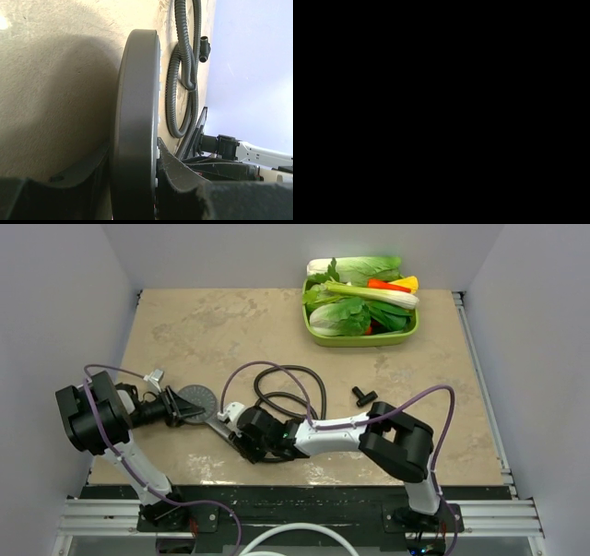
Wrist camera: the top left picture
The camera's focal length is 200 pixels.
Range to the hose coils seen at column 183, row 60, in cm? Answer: About 26.7 centimeters
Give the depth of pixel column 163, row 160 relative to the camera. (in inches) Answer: About 3.8 inches
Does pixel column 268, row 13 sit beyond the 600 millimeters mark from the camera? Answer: Yes
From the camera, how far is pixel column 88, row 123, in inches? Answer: About 4.8 inches
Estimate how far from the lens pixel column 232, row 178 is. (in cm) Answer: About 26.3 centimeters
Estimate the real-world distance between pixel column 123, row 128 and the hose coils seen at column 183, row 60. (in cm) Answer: About 21.5 centimeters
